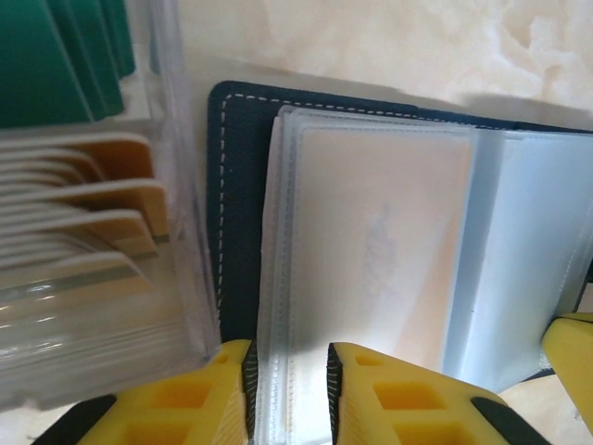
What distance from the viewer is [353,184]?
0.096 m

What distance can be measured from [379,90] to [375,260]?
4.9 centimetres

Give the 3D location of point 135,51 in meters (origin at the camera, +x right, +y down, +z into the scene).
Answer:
(-0.033, -0.037, 0.077)

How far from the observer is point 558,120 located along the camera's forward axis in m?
0.132

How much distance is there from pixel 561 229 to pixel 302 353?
108mm

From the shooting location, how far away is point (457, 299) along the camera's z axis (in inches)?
4.76

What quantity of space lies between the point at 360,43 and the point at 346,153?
3.2 cm

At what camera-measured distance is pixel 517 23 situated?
11.6cm

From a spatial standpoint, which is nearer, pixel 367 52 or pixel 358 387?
pixel 358 387

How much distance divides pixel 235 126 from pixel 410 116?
5.2 cm

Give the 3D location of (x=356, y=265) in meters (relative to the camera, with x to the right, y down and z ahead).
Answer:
(0.018, 0.011, 0.101)

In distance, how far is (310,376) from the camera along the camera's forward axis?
0.346 ft

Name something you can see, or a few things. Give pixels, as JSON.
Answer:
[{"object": "clear plastic wall", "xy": [185, 232]}]

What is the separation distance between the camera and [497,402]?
62 mm

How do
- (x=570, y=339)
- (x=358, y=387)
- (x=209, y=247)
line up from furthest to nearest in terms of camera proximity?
(x=570, y=339)
(x=209, y=247)
(x=358, y=387)

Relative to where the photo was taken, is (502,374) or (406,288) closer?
(406,288)

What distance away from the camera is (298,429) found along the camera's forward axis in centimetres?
11.0

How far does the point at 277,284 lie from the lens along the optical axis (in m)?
0.094
